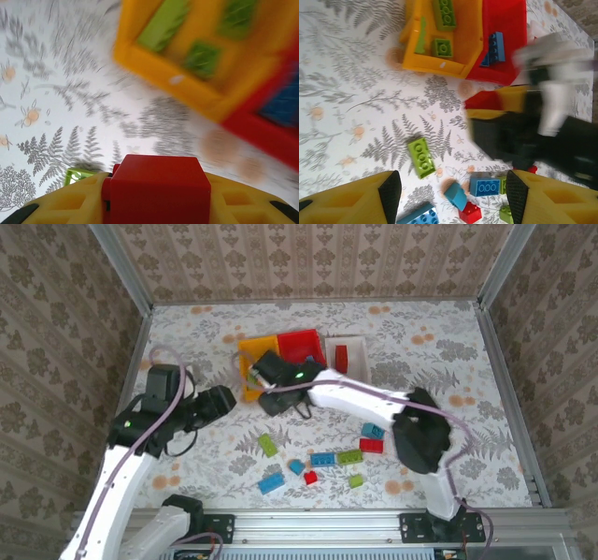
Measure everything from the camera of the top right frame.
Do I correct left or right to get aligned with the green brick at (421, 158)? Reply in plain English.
Looks like left.
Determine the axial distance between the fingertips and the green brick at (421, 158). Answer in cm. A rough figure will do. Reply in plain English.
Approx. 17 cm.
